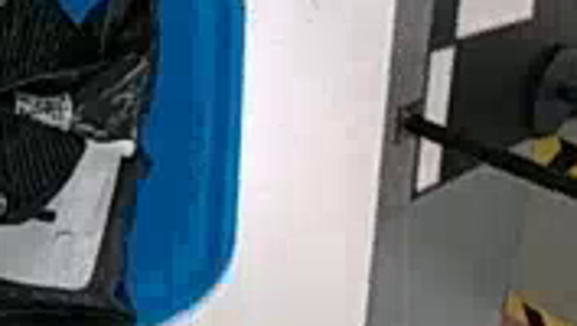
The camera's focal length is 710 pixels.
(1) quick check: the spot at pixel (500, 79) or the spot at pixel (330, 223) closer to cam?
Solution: The spot at pixel (330, 223)
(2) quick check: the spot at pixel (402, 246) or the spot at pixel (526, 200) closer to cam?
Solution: The spot at pixel (402, 246)
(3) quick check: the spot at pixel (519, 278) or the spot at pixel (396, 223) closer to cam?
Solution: The spot at pixel (396, 223)
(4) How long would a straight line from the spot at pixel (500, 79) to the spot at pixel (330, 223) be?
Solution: About 1.80 m
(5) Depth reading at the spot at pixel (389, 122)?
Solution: About 1.78 m
